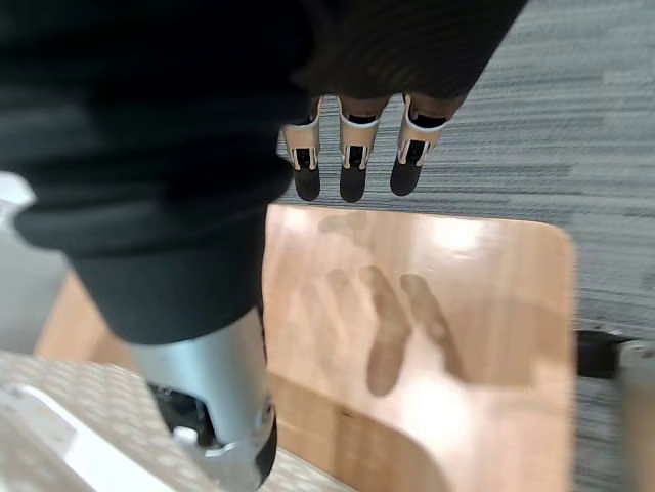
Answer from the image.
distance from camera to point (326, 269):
23.1 centimetres
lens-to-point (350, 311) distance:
21.6 centimetres
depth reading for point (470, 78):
7.2 centimetres
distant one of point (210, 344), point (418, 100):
Point (418, 100)
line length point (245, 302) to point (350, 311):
16.0 centimetres
